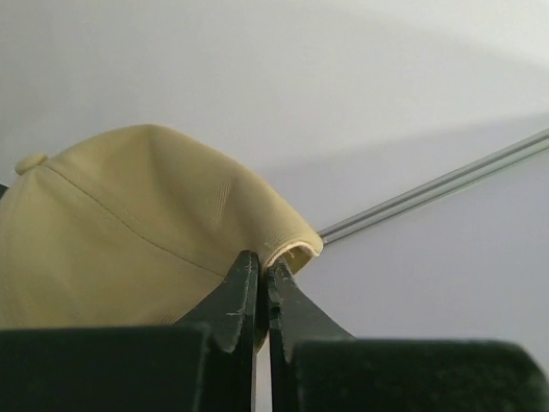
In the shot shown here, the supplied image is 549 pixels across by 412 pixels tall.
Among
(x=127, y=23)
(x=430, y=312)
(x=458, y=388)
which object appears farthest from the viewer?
(x=430, y=312)

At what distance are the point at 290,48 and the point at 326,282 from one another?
0.540 metres

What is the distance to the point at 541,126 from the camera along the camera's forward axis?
0.741 metres

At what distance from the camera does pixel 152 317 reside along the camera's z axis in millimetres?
173

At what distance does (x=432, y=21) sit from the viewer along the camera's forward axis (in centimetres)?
52.3

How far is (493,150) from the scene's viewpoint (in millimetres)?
780

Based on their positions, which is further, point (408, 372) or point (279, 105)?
point (279, 105)

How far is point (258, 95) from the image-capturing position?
1.893 ft

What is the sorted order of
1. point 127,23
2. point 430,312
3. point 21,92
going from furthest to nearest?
point 430,312, point 21,92, point 127,23

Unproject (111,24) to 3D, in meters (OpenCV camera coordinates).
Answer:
(-0.183, -0.204, 0.456)

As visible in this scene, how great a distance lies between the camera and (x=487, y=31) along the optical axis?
55.1 centimetres

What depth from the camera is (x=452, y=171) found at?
2.687 feet

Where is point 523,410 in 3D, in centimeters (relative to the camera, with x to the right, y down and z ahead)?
(1.9, 1.6, 3.0)

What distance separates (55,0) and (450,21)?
0.470m

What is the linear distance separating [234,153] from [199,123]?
0.294 ft

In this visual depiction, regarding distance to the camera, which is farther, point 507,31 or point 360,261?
point 360,261

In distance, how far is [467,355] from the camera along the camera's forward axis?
33 millimetres

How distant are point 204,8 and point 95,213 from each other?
34.3cm

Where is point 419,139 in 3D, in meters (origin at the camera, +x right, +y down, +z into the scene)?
(0.254, -0.117, 0.717)

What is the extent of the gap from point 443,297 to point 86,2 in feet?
2.399

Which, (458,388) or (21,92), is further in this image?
(21,92)

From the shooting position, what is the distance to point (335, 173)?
2.503 ft

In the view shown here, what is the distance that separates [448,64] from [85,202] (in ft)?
1.817
